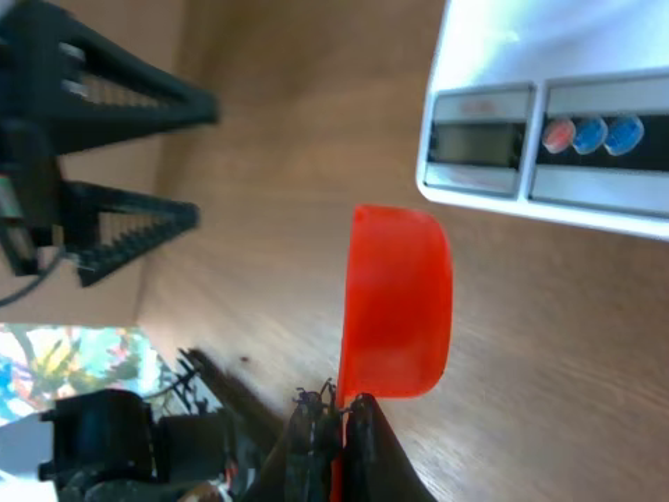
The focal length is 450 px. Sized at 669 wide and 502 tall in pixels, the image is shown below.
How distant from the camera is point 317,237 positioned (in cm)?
39.7

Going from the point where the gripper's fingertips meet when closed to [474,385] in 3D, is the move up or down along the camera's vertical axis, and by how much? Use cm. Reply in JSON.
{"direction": "down", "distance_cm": 4.0}

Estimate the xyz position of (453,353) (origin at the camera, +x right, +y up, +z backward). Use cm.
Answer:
(7.0, -6.0, -26.4)

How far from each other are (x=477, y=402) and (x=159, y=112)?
0.217 m

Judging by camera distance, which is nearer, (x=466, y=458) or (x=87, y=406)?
(x=466, y=458)

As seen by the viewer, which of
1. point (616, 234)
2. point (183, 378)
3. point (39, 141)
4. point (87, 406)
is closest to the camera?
point (39, 141)

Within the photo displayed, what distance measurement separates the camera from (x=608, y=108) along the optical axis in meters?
0.187

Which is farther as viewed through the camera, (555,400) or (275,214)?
(275,214)

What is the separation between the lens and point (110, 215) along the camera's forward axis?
281mm

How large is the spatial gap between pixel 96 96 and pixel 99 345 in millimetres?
2355

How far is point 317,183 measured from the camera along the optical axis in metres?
0.408

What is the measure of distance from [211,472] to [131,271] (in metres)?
0.600

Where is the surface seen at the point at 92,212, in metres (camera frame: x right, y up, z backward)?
(-0.143, 0.023, -0.271)

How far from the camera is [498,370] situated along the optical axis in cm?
23.9

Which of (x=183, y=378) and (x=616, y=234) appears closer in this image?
(x=616, y=234)

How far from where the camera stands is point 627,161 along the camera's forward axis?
0.594ft

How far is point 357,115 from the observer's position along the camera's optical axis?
37.1cm

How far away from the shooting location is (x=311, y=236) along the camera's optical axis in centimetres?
40.6

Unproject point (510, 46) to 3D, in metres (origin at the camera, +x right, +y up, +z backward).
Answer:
(0.089, 0.103, -0.225)

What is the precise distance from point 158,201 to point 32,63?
127 mm

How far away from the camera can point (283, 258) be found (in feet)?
1.453

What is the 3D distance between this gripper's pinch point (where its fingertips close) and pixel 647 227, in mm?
153

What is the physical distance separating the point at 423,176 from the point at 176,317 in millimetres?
534

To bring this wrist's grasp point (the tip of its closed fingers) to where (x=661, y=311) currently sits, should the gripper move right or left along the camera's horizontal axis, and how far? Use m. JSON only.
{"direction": "right", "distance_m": 0.132}

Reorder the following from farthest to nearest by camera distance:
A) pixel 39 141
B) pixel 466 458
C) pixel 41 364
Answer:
pixel 41 364, pixel 466 458, pixel 39 141

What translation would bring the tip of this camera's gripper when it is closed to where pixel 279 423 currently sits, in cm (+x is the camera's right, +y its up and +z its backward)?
(-5.3, -12.3, -32.2)

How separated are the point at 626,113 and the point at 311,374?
0.292 m
